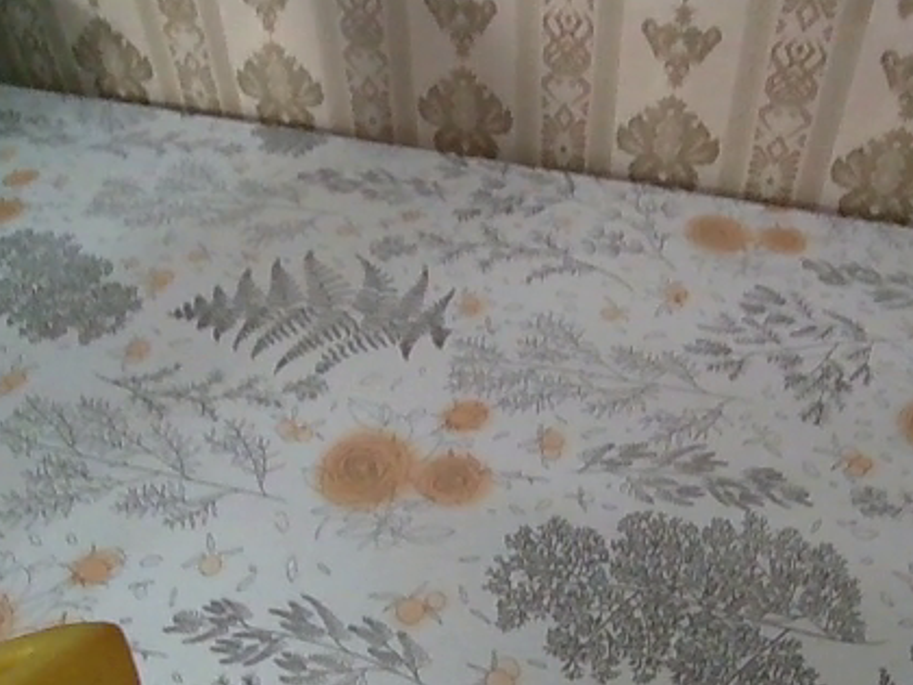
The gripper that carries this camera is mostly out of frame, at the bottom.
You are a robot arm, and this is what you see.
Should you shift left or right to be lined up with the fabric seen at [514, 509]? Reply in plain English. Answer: Left, as far as I can tell.
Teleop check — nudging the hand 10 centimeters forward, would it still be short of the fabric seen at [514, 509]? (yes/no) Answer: yes
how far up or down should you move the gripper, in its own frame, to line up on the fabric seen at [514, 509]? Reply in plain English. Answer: Move the gripper 16.0 centimeters down.
